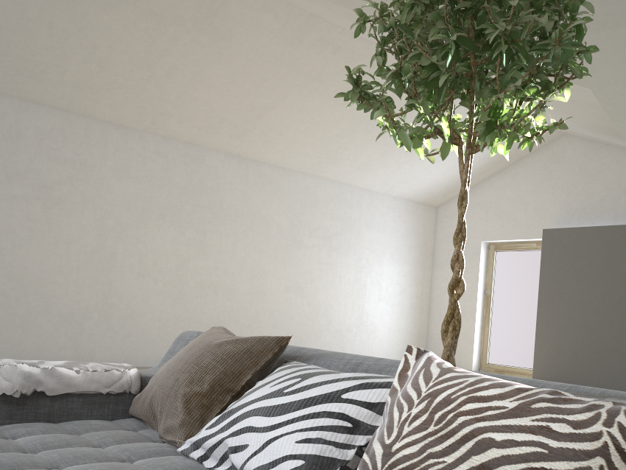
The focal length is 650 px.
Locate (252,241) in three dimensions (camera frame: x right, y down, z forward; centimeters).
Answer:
(-80, 10, 884)

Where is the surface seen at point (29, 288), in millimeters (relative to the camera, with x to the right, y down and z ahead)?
(-2986, 573, 7031)

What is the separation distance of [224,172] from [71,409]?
677 cm

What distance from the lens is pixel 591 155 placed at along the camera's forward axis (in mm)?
9191

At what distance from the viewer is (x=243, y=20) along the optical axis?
21.5 ft

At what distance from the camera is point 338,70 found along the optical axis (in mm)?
7459

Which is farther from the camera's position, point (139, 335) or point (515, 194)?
point (515, 194)

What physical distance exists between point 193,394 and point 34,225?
19.6 ft

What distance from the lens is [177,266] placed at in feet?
26.7

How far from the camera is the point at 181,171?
27.0 feet

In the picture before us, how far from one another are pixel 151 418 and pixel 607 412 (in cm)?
139

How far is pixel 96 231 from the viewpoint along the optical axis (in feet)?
24.7

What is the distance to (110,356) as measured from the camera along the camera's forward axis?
752 cm

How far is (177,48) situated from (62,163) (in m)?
1.82

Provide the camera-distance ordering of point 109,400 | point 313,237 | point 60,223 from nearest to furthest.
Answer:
point 109,400 → point 60,223 → point 313,237

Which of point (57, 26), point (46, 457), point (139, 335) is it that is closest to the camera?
point (46, 457)

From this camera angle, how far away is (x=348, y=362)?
1.71m

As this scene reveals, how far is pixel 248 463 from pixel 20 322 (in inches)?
249

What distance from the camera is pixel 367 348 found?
10107mm

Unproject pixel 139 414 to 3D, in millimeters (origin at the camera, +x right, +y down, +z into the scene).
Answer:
(-526, 544, 1964)

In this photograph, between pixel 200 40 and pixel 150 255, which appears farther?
pixel 150 255

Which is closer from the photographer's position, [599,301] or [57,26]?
[57,26]

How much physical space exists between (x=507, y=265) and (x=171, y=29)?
246 inches
